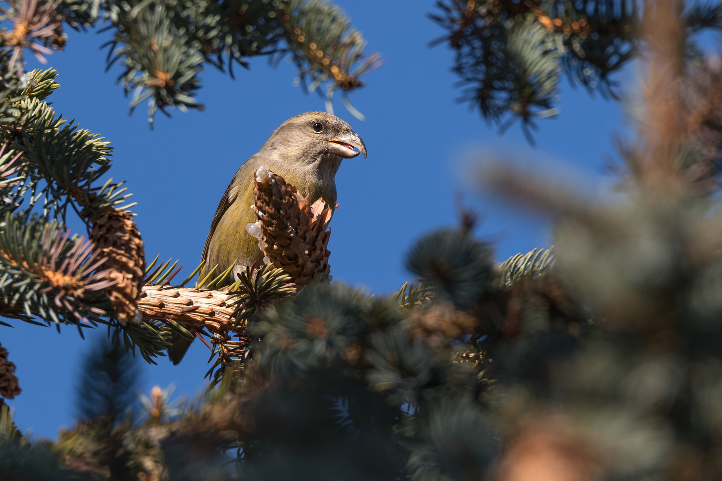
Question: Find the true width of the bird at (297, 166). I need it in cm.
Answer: Around 4.9 centimeters

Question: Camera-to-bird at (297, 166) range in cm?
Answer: Around 43.9 centimeters

